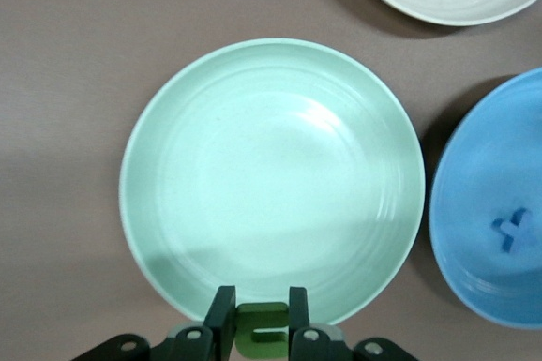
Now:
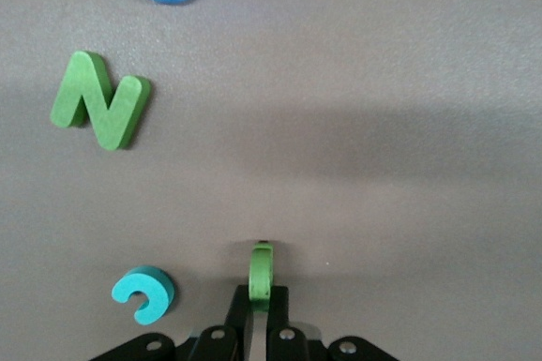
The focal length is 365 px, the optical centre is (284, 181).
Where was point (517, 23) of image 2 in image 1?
[54, 161]
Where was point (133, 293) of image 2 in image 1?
out of view
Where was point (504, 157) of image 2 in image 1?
[77, 235]
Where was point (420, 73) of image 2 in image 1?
[4, 197]
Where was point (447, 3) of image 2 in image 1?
[7, 156]
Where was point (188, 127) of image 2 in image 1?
out of view
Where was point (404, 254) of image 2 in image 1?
[34, 305]
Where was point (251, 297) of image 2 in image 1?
on the gripper
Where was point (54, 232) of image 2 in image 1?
out of view
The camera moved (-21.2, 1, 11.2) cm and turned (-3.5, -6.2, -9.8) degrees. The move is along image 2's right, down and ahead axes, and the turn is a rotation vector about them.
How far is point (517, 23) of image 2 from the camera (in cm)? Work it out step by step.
In image 1: (54, 161)
Lens distortion: small
Corrected for the turn = (54, 161) rotated by (3.5, 6.2, 9.8) degrees = (112, 107)
Disparity in x = 112 − 517 = -405 px
Pixels from centre = 112 − 284 = -172 px
Depth = (focal length × move right − pixels from centre × move ahead) ÷ disparity = (365 × (-21.2) − (-172) × 11.2) ÷ (-405) = (-7738 − (-1926.4)) ÷ (-405) = -5811.6 ÷ (-405) = 14.3 cm
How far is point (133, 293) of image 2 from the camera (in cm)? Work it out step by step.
In image 1: out of view, so can't triangulate
Depth by eye ≈ 16.7 cm
